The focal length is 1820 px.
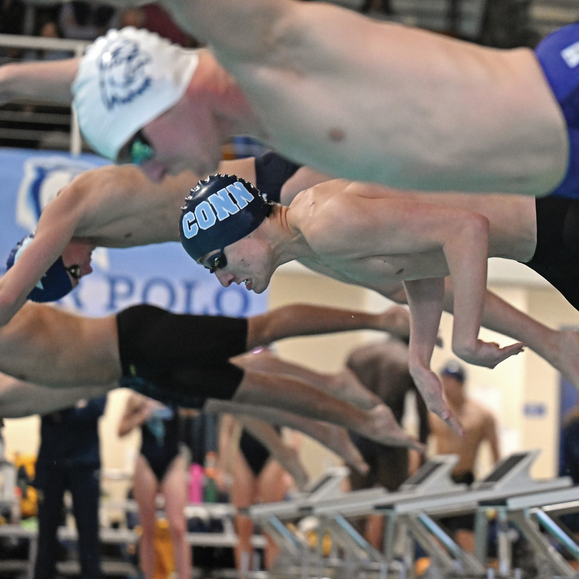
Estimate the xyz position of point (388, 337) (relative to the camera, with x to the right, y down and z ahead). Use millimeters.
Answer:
(1006, 487, 18422)

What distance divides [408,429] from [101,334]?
50.4 ft

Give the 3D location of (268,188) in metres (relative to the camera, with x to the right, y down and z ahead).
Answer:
(-0.09, -0.44, 7.89)

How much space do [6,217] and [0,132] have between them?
438 cm

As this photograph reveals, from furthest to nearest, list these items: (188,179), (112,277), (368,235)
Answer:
(112,277)
(188,179)
(368,235)

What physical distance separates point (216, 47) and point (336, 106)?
32 centimetres

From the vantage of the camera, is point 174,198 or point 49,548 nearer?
point 174,198

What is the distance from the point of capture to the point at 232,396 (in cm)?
884

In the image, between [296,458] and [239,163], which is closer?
[239,163]

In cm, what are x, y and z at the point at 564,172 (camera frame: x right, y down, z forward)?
(65, -28, 429)

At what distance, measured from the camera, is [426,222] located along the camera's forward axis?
5488mm

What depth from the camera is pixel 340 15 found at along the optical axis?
3791 millimetres

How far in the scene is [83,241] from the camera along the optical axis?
26.1ft

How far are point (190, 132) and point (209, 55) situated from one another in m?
0.41

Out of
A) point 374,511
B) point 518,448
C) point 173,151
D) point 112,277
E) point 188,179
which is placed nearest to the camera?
point 173,151

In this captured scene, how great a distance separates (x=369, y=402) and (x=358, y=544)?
431 cm

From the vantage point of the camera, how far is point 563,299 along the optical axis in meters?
25.5

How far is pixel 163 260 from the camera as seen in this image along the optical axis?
544 inches

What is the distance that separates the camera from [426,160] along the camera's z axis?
13.0ft

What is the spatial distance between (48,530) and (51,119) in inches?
271

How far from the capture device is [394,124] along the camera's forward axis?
3871mm

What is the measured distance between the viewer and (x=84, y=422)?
13.0 metres
